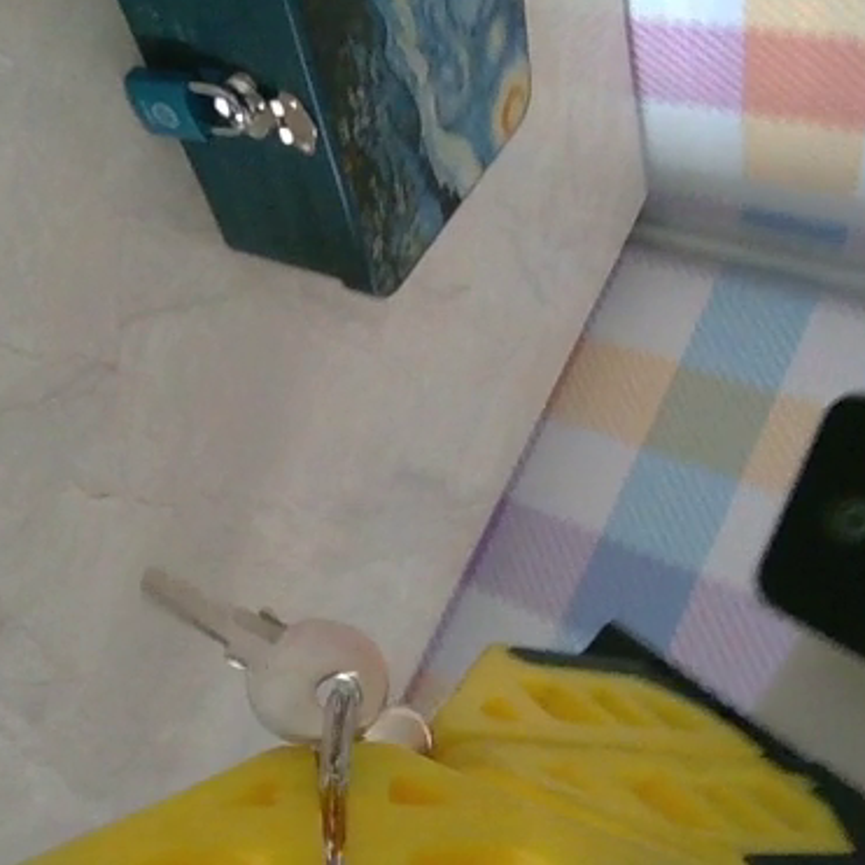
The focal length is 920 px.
Prompt: if the hand moves 22 inches straight ahead, does it still fall short of the padlock
Return a boolean.
Response: False

Prompt: Determine how far the end effector tips are from the dark teal box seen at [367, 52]. Measure in inches.
Response: 9.8 inches.

Prompt: By how much, and which way, is the padlock off to the side of the gripper (inches)?
Response: 1.5 inches to the left.

Prompt: What vertical jog, in the gripper's own frame, puts the fingertips in line with the padlock (inches)?
Response: 1.6 inches up.

